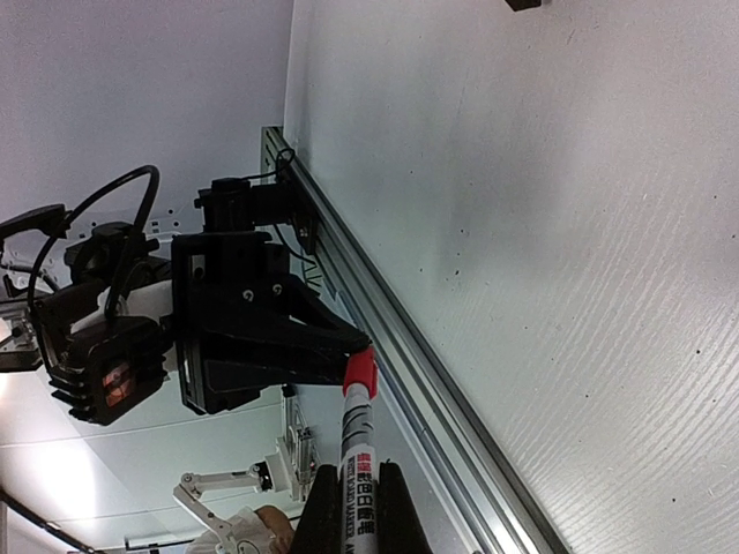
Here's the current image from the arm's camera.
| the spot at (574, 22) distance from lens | 14.5 centimeters |
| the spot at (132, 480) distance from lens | 170.0 centimeters |
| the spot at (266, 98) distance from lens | 63.7 centimeters |
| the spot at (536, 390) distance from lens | 21.5 centimeters |
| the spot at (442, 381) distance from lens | 30.3 centimeters |
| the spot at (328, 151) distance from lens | 48.1 centimeters |
